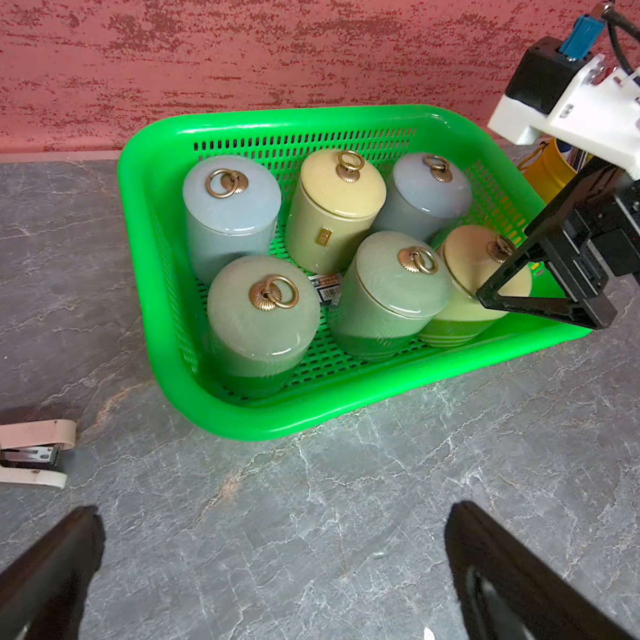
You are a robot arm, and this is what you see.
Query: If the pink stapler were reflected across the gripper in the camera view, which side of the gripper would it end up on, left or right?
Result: Right.
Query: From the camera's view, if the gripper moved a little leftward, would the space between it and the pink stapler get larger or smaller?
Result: Smaller.
